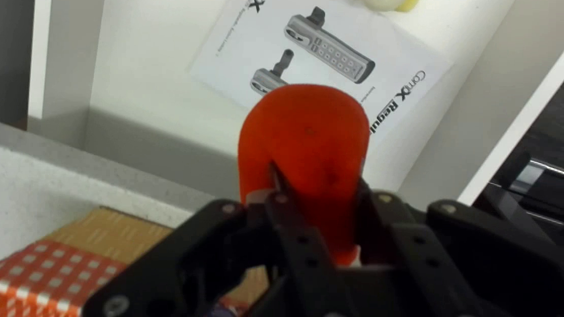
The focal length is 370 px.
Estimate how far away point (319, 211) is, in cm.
14.1
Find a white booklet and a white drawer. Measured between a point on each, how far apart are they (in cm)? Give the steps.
White booklet: at (297, 34), depth ≈ 36.5 cm
White drawer: at (128, 6), depth ≈ 38.0 cm
Difference across the image ≈ 17.3 cm
Depth difference = 38.0 − 36.5 = 1.5 cm
Straight-line distance = √(difference across the image² + depth difference²) = √(17.3² + 1.5²) = 17.4 cm
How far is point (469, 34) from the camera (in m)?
0.347
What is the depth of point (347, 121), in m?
0.155
